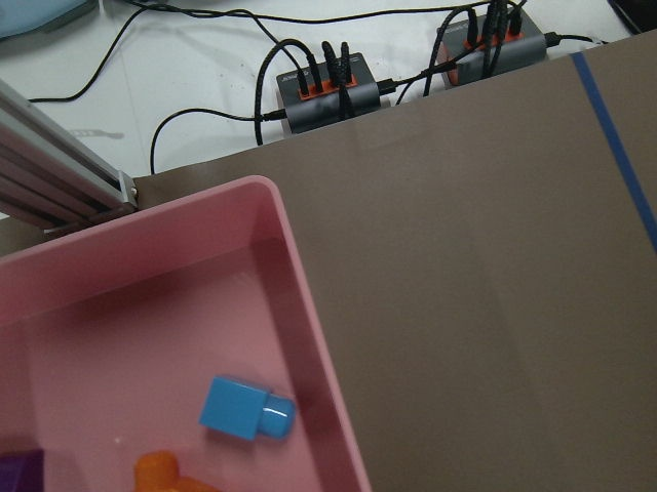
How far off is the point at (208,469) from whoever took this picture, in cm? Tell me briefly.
Roughly 33.0 cm from the viewpoint.
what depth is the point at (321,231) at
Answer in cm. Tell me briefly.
Somewhere near 36.4 cm.
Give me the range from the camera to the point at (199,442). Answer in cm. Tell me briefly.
I'd estimate 33.4 cm.
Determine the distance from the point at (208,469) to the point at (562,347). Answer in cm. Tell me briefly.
My estimate is 26.4 cm.
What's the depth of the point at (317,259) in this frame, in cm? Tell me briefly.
It's 36.0 cm away.
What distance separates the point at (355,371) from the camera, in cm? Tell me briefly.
Looks like 34.1 cm.
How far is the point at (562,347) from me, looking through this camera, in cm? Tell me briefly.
Roughly 33.9 cm from the viewpoint.
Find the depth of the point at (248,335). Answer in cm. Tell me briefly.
The depth is 34.8 cm.
